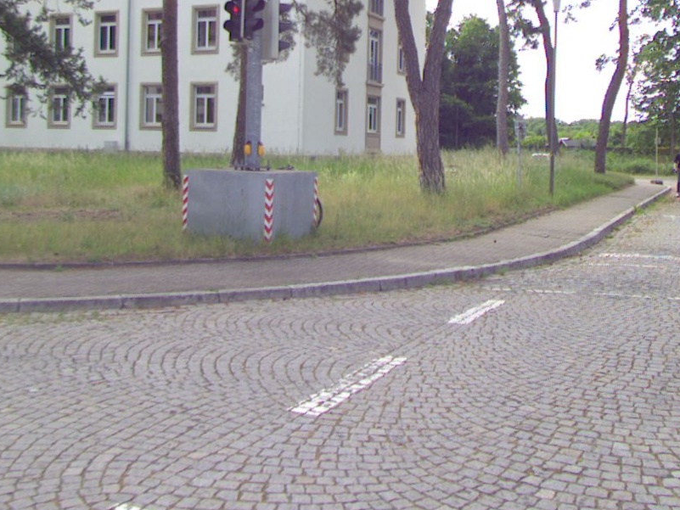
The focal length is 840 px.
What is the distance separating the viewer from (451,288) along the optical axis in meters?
9.72

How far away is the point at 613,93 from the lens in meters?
37.7

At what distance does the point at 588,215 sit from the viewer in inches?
742

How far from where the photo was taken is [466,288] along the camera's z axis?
9683 mm

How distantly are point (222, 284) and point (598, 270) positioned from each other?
505cm

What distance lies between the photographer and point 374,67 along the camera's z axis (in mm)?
44430

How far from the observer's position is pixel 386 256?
11.4 m

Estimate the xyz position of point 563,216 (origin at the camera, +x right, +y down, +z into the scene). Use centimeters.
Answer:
(480, -81, 1813)

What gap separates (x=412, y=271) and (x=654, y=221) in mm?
10856

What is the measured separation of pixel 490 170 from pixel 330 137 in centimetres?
2164

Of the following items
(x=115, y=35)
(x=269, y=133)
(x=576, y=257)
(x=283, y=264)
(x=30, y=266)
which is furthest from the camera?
(x=115, y=35)

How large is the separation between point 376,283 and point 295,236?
2220 mm

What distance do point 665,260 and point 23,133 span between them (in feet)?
127

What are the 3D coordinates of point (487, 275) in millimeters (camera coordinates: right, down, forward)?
(1893, 239, 10896)

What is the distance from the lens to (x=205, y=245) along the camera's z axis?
421 inches

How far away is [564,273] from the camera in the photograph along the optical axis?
429 inches

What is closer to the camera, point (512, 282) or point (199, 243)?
point (512, 282)

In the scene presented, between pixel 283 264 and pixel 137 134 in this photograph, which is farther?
pixel 137 134

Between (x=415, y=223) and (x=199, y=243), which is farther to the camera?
(x=415, y=223)

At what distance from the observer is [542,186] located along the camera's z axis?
2208 centimetres

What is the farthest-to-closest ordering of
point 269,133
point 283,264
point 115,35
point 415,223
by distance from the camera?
point 115,35 → point 269,133 → point 415,223 → point 283,264

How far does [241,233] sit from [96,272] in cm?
237

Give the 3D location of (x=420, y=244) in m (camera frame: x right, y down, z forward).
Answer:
(1.21, -0.16, 12.68)
